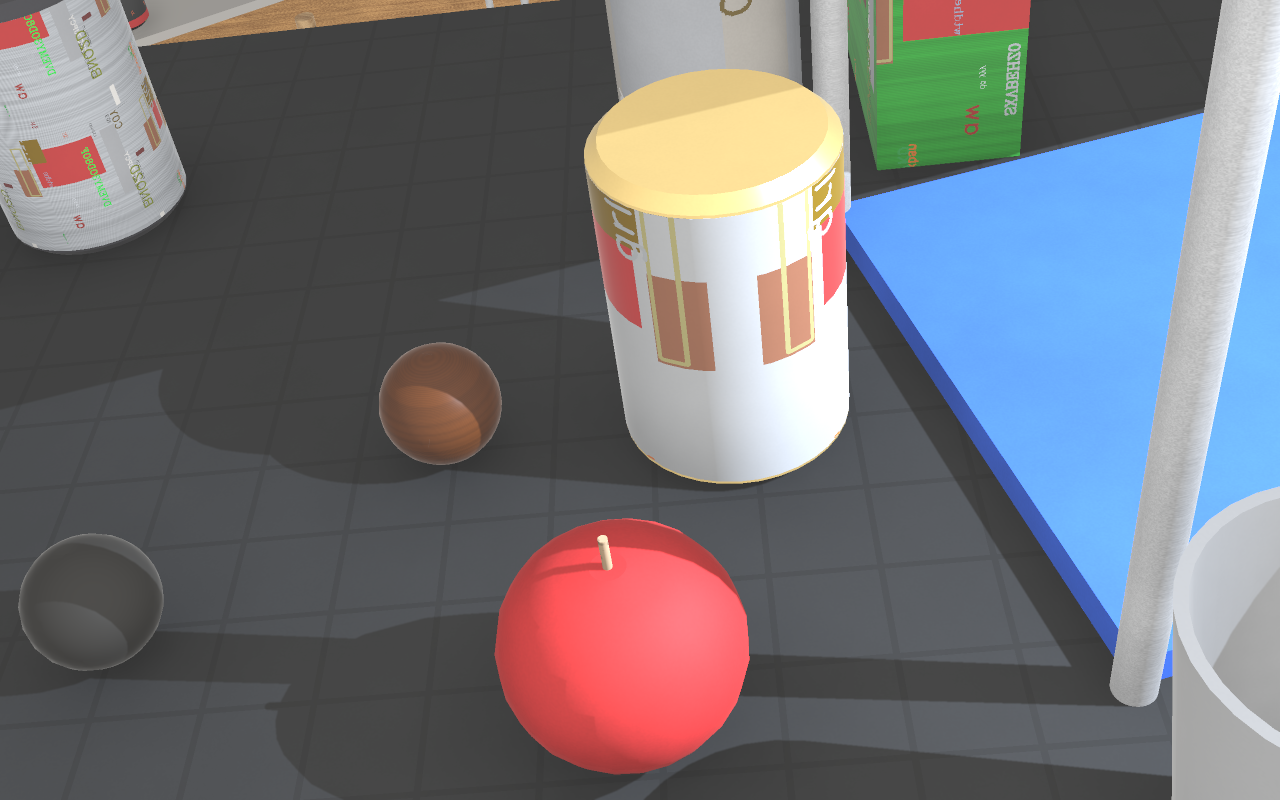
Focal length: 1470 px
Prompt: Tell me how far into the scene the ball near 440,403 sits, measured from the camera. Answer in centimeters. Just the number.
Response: 46.0

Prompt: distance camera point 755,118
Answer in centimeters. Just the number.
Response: 41.8

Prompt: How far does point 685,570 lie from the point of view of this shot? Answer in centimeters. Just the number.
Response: 36.6

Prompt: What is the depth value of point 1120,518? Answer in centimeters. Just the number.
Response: 42.2

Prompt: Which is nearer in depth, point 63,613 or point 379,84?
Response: point 63,613

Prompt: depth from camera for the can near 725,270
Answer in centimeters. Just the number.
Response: 40.4

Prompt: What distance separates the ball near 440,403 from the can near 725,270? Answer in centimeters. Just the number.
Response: 10.9

